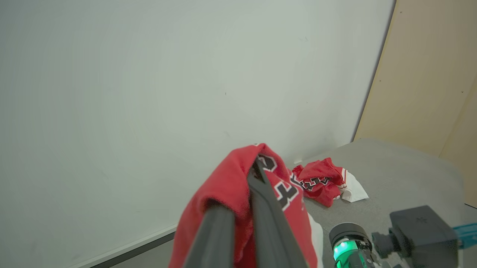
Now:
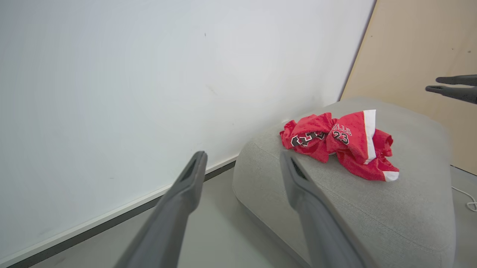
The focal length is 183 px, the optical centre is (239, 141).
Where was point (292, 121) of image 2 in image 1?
[299, 166]
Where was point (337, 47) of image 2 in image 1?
[346, 92]
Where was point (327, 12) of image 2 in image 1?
[333, 65]
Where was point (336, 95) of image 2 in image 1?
[349, 135]
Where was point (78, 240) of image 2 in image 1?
[103, 267]
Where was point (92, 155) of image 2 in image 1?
[127, 191]
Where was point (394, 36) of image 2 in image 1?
[401, 81]
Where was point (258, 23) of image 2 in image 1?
[270, 81]
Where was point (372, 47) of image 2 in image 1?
[381, 91]
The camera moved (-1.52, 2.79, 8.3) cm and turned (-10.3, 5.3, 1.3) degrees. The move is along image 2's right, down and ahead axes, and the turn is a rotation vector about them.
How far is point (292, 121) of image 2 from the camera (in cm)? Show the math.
Same point in image 1: (299, 166)
Lens distortion: small
With the camera's turn undone = (299, 166) rotated by (10.3, -5.3, -1.3) degrees = (281, 132)
Disparity in x = 281 - 292 = -11 px
Pixels from centre = 281 - 239 = 42 px
Depth = (focal length · move right - pixels from centre · move ahead) / disparity = (183 · (-1.52) - 42 · 8.3) / (-11) = (-278.16 - 348.6) / (-11) = -626.76 / (-11) = 57.0 cm
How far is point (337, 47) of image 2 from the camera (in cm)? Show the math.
Same point in image 1: (346, 92)
Lens distortion: small
With the camera's turn undone = (346, 92) rotated by (10.3, -5.3, -1.3) degrees = (329, 56)
Disparity in y = 56 - 47 = 9 px, too small to triangulate
Depth ≈ 116.1 cm
